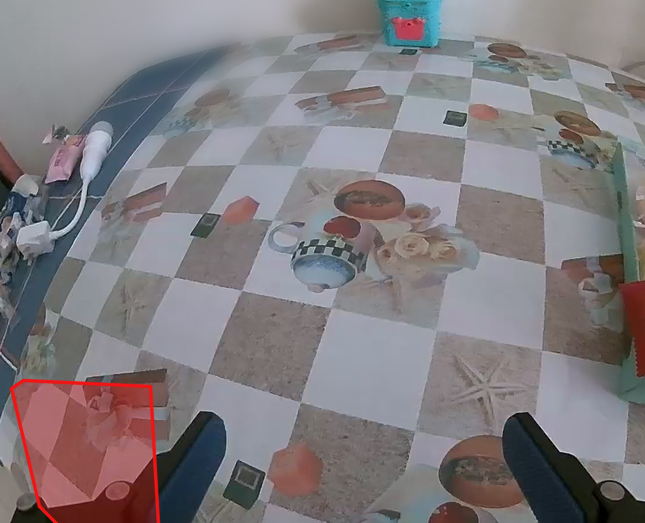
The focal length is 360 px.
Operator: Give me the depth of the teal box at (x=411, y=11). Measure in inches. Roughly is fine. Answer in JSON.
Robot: {"result_in": 14}
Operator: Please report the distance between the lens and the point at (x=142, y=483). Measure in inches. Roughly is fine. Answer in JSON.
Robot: {"result_in": 3}
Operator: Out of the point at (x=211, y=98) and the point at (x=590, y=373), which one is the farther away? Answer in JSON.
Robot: {"result": "point at (x=211, y=98)"}
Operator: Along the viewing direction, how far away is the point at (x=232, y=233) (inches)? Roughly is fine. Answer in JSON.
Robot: {"result_in": 11}
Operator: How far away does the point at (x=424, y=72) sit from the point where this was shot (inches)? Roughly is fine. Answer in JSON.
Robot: {"result_in": 14}
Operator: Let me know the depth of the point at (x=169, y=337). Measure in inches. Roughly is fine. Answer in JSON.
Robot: {"result_in": 9}
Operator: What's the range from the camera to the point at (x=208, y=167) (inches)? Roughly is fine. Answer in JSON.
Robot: {"result_in": 13}
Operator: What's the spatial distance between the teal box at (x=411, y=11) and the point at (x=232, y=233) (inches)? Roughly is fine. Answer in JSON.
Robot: {"result_in": 14}
